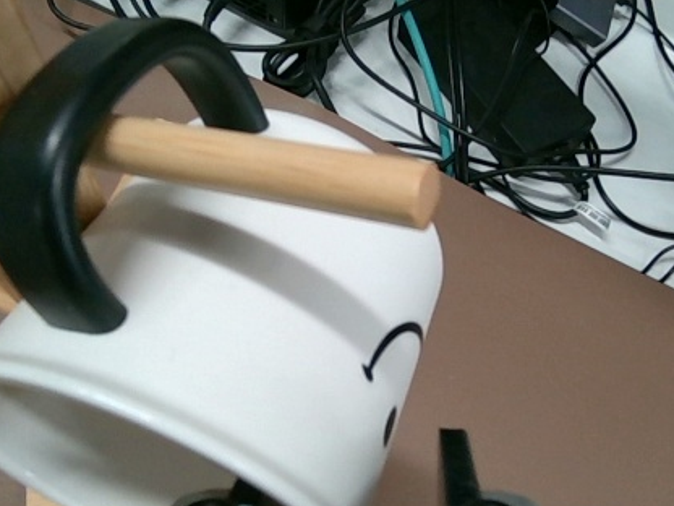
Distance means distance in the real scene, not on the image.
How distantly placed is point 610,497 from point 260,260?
0.362 metres

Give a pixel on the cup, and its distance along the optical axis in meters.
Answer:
(237,339), 0.116 meters

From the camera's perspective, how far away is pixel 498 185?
502 millimetres

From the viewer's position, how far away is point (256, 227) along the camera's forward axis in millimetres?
129

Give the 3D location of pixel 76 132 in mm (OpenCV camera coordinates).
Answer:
(-39, -18, 99)

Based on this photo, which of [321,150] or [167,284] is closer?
[321,150]

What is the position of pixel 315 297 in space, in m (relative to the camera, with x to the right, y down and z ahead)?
(-0.004, 0.009, 0.127)

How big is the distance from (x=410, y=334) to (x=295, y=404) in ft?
0.128

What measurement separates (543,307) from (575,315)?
25 mm

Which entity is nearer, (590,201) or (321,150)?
(321,150)

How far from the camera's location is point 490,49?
0.525 m

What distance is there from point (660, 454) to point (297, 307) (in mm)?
381

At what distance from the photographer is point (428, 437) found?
400 millimetres

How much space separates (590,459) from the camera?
40.0 centimetres

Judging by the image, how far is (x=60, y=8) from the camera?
0.534 meters

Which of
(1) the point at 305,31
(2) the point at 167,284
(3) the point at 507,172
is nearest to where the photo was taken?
(2) the point at 167,284

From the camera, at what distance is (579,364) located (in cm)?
43.0

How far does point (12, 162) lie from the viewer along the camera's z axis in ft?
0.322
